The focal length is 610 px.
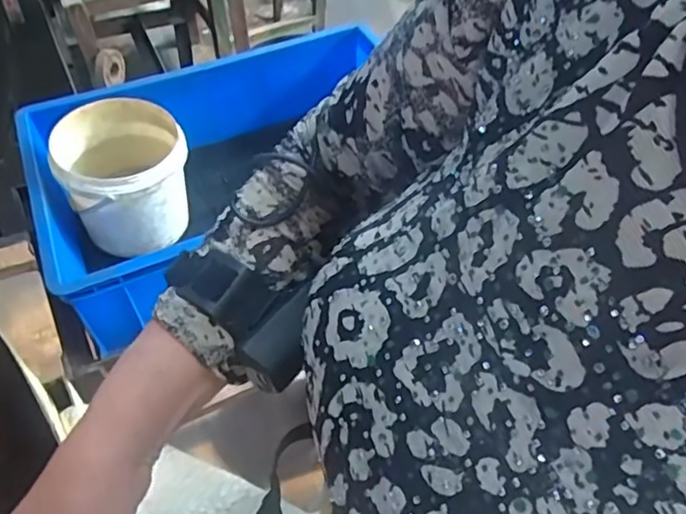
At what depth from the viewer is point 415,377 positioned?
22.2cm

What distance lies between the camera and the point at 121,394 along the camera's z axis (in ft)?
1.031

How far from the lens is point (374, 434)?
0.223 metres

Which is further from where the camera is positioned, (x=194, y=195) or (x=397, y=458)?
(x=194, y=195)

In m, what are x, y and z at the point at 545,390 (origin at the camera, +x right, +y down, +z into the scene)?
(0.063, 0.041, 0.189)

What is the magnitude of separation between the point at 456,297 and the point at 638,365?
6.7 centimetres

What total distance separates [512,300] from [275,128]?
86.7cm

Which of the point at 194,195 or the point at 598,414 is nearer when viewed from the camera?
the point at 598,414

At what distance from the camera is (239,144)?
0.989 metres

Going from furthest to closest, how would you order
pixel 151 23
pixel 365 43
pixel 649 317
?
pixel 151 23 > pixel 365 43 > pixel 649 317

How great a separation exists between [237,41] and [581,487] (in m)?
1.811

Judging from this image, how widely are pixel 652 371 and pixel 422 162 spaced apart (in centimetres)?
17.3

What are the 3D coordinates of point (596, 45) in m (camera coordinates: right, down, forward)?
(0.085, -0.071, 0.204)

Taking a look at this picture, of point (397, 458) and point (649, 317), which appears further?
point (397, 458)

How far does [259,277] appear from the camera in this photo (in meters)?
0.358

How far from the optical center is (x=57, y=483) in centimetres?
29.4

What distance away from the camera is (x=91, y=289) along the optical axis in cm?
64.3

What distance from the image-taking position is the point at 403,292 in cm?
23.9

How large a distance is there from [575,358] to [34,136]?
0.818m

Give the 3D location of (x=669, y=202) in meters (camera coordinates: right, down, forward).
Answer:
(0.092, -0.015, 0.172)

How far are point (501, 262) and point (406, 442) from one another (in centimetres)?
7.1

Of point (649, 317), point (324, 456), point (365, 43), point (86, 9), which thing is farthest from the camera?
point (86, 9)

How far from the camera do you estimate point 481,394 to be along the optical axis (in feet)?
0.669
